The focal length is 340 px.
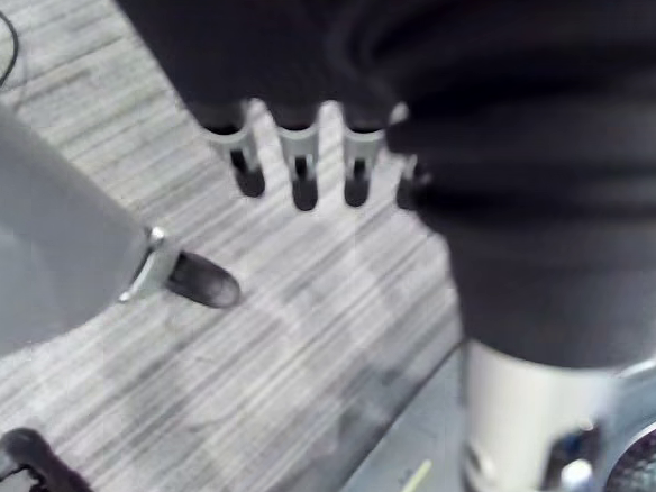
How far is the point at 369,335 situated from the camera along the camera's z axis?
64.7 centimetres

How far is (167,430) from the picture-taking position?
1.661 ft

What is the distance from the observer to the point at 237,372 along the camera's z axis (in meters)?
0.55

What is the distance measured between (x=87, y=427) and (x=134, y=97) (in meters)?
0.50

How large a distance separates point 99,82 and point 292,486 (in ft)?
2.37

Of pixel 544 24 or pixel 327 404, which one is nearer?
pixel 544 24

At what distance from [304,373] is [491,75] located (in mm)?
603

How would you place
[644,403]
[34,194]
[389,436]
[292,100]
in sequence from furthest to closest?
[389,436] → [644,403] → [34,194] → [292,100]

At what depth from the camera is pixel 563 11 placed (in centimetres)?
4.1

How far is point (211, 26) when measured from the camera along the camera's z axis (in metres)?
0.06

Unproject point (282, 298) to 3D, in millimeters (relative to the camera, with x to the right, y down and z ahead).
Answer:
(-80, 92, 595)

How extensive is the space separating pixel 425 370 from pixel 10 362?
2.223ft

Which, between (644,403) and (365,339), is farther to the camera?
(365,339)

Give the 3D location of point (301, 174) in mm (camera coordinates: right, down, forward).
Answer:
(-12, -32, 156)

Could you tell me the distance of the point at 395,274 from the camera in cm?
68.5

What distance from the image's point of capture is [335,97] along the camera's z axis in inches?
3.07

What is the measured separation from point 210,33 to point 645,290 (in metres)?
0.08

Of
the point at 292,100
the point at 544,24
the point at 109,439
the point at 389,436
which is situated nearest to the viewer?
the point at 544,24

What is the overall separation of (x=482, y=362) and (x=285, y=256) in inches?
21.80

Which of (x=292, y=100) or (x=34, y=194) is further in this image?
(x=34, y=194)

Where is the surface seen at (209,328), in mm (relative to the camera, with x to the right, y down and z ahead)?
(-193, 134, 546)

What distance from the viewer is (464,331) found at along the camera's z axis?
0.07 metres

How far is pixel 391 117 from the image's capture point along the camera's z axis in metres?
0.10
